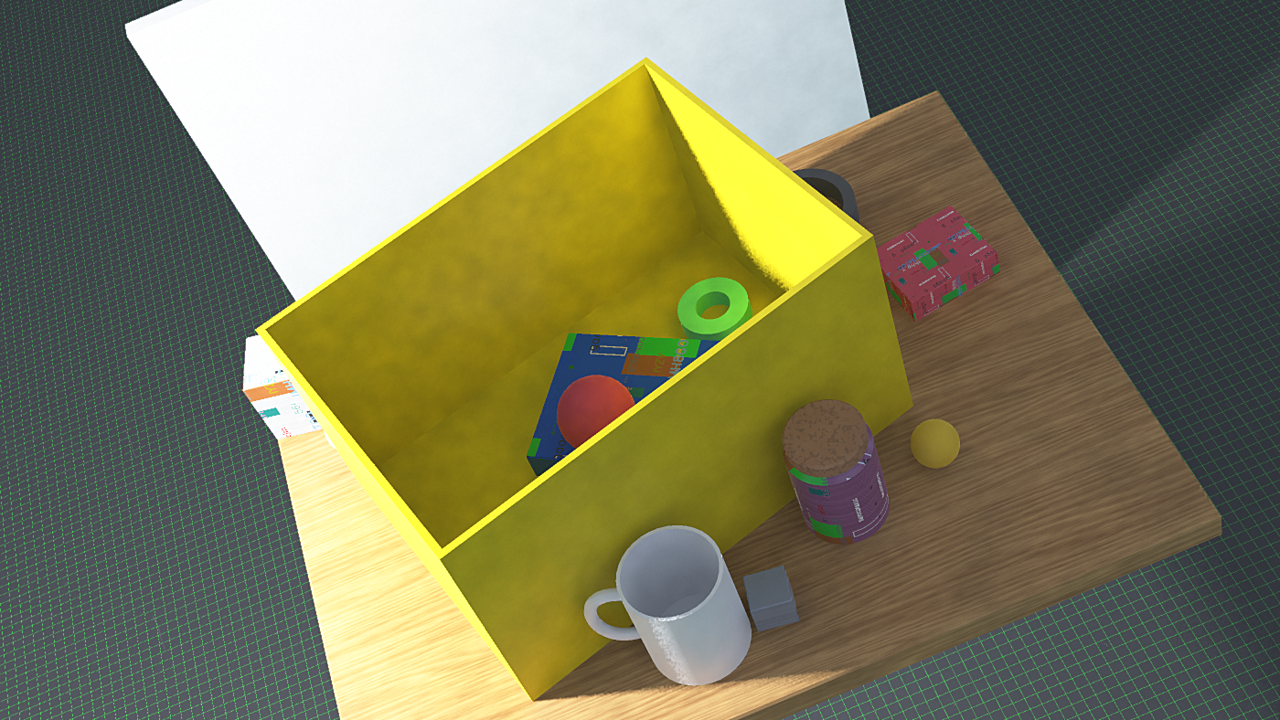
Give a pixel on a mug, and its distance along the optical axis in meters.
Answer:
(673, 588), 1.434 meters

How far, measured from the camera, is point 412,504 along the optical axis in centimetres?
157.8

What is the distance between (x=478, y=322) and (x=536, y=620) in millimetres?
321

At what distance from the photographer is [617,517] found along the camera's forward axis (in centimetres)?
135.6

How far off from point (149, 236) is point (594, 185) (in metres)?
1.928

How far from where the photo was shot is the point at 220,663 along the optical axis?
2.669 meters

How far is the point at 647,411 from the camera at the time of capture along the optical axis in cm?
130.5

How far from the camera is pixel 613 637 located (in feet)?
4.628

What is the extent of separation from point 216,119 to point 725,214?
2.058 feet

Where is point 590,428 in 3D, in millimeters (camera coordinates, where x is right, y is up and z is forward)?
(-41, -57, 1474)

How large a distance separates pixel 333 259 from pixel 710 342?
69.1 centimetres

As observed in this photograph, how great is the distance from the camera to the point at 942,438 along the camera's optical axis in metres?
1.438

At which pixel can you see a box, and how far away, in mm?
(935, 262), 1561 mm

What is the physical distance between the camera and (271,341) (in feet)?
4.710

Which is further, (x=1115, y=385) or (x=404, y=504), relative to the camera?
(x=1115, y=385)

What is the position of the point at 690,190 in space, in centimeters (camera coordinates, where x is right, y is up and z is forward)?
(4.6, 15.5, 163.8)

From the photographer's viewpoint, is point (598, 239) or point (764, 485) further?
point (598, 239)

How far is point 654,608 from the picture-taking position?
4.689ft

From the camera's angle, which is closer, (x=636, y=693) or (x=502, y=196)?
(x=636, y=693)
